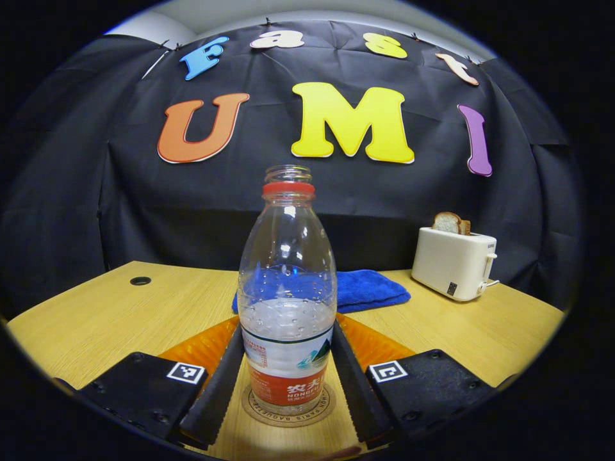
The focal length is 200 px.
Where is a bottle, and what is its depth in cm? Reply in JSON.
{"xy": [287, 282], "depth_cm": 9.5}
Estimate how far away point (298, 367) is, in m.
0.091
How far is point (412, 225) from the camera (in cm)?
46.3
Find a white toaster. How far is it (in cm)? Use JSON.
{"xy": [455, 257], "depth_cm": 30.9}
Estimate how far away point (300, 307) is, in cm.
9.4
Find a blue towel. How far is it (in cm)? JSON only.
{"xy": [367, 290], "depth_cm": 34.1}
